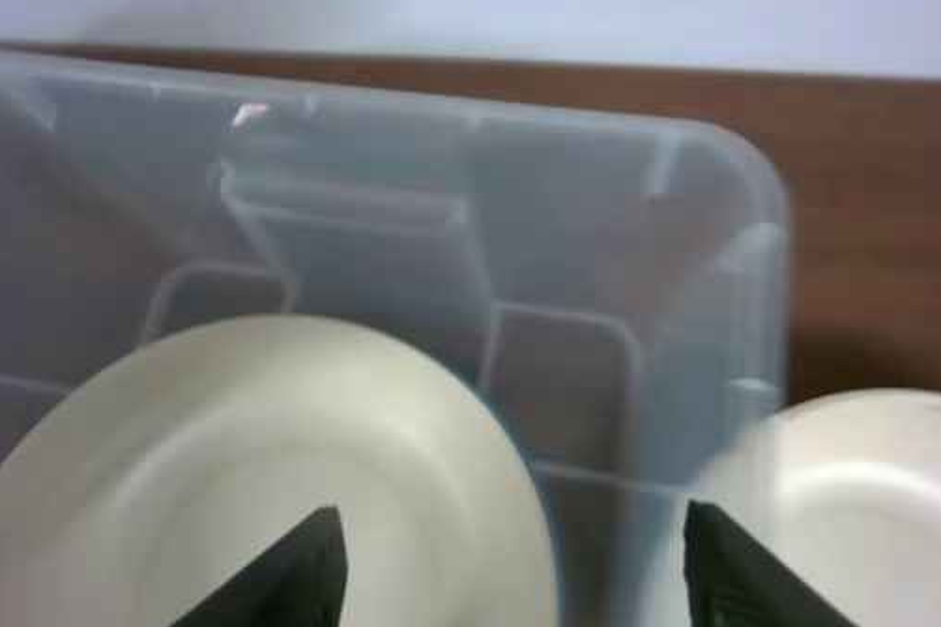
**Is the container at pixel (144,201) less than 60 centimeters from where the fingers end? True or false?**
true

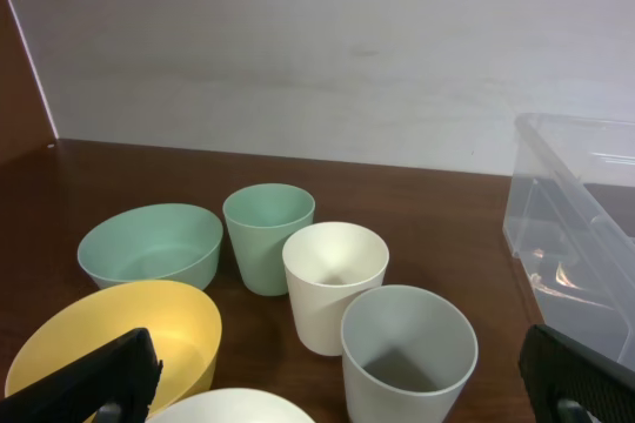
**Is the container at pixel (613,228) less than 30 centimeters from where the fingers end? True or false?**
true

